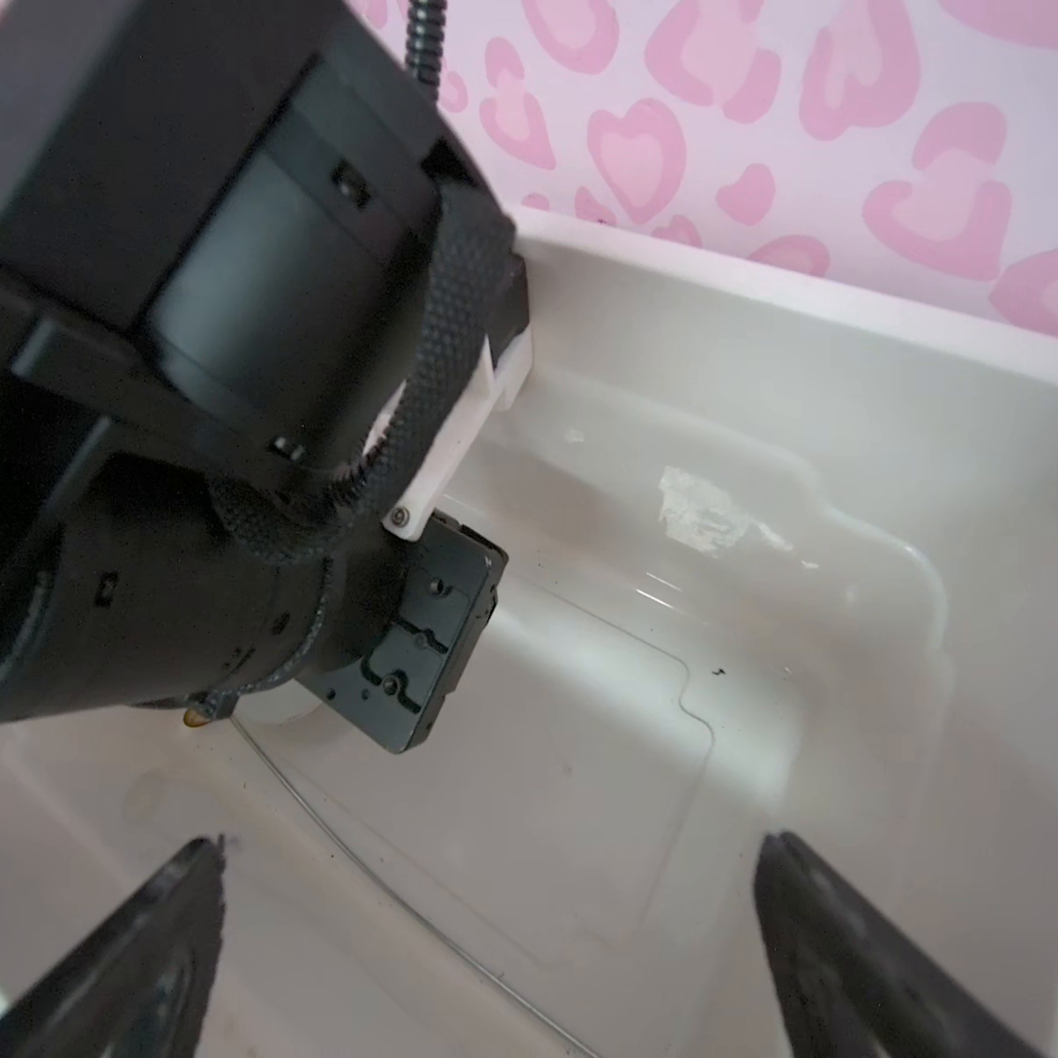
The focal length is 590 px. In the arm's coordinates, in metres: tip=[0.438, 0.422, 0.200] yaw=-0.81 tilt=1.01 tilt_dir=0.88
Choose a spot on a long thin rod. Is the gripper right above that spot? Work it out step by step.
Long thin rod: at (383, 886)
Going straight down, the gripper lands at: (560, 890)
Gap right in the image ≈ -0.079 m
Gap up in the image ≈ 0.002 m
Image right, in the arm's axes = (cos(yaw), sin(yaw)) = (cos(-0.81), sin(-0.81)) = (0.689, -0.724)
Image up, in the arm's axes = (-sin(yaw), cos(yaw)) = (0.724, 0.689)
Move = gap right * image right + gap up * image up = -0.079 * (0.689, -0.724) + 0.002 * (0.724, 0.689) = (-0.053, 0.059) m
Goal = tip + move = (0.438, 0.422) + (-0.053, 0.059) = (0.385, 0.481) m
Length of the move = sqrt((-0.053)^2 + 0.059^2) = 0.079 m
Lined up (within 0.02 m)? 0.079 >= 0.02, so no
